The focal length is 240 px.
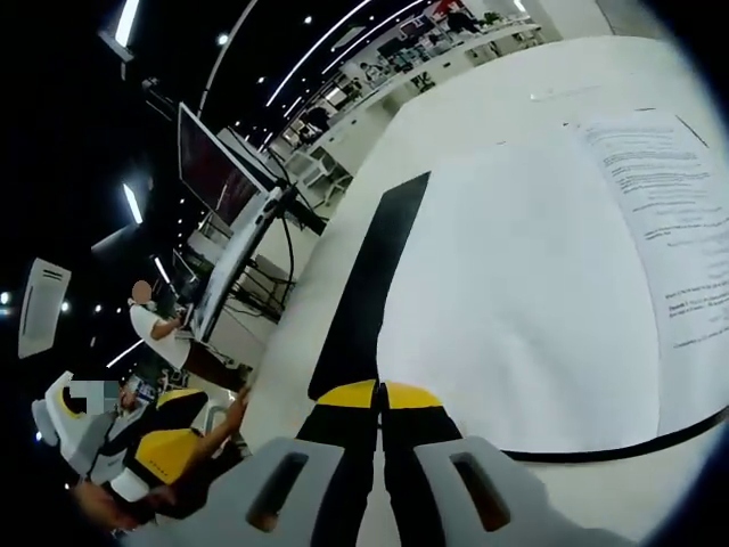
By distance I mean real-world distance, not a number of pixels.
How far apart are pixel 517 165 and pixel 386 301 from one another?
0.638ft

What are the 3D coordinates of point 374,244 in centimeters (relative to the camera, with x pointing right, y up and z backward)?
(0.0, 4.4, -30.6)

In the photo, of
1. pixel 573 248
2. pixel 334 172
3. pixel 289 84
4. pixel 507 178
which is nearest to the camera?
pixel 573 248

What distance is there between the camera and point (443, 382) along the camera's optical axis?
0.14 metres

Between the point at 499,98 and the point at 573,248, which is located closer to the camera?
the point at 573,248

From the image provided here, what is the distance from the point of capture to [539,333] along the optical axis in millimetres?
112

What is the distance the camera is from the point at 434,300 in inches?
7.38

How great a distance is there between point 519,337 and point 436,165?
27.6 centimetres

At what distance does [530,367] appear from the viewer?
10.6cm

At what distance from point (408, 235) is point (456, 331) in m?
0.14

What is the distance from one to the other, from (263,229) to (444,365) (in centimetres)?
31.3

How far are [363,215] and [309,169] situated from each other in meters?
2.83

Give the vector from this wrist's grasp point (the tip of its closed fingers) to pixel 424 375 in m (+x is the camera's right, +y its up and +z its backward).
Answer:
(0.031, -0.005, -0.029)

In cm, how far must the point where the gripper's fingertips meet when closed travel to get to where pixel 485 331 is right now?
7.5

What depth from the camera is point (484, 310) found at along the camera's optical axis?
14.9cm

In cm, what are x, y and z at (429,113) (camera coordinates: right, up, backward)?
(14.3, 42.4, -50.0)

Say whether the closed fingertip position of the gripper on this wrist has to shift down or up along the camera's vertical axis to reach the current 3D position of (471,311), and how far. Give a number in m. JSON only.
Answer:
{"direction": "up", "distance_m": 0.039}

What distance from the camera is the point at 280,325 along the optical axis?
0.38 metres

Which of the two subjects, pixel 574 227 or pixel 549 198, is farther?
pixel 549 198

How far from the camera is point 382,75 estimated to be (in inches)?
159.11

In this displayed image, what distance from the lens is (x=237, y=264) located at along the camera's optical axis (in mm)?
307

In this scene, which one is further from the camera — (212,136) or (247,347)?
(247,347)

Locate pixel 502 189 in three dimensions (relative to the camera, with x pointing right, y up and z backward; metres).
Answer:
(0.123, 0.085, -0.195)

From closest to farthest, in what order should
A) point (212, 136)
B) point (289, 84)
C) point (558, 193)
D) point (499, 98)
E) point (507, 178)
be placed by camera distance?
point (558, 193) → point (507, 178) → point (212, 136) → point (499, 98) → point (289, 84)

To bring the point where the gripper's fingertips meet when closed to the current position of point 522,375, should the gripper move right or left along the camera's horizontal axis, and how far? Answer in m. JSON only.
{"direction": "right", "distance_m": 0.078}

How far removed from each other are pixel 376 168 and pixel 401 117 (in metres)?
0.34

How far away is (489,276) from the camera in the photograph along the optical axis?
16.1cm
